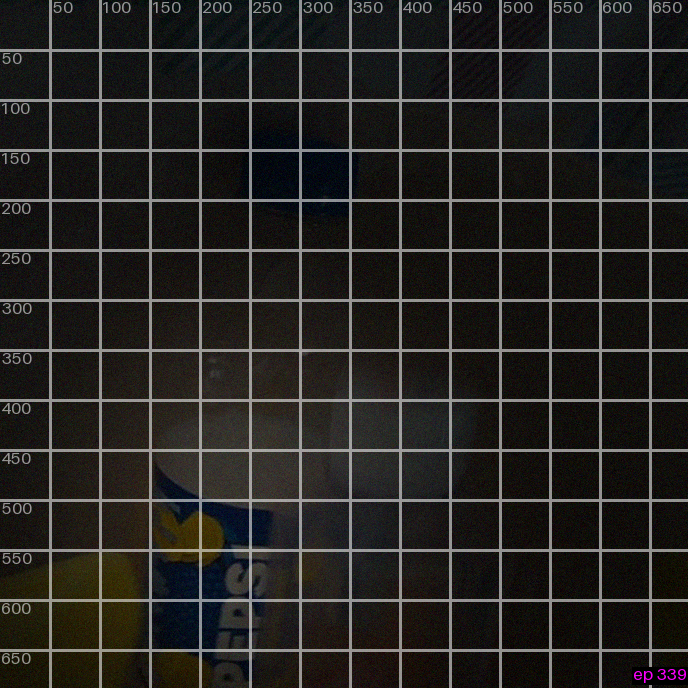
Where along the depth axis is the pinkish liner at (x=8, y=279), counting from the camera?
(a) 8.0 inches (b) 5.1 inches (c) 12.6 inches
(b) 5.1 inches
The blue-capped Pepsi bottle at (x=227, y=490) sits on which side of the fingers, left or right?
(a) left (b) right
(a) left
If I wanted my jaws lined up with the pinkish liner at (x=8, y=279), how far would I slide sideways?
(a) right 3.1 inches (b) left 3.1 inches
(b) left 3.1 inches
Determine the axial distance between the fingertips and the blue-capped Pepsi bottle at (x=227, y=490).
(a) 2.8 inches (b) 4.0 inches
(a) 2.8 inches
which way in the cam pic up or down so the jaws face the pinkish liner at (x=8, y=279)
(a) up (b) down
(a) up
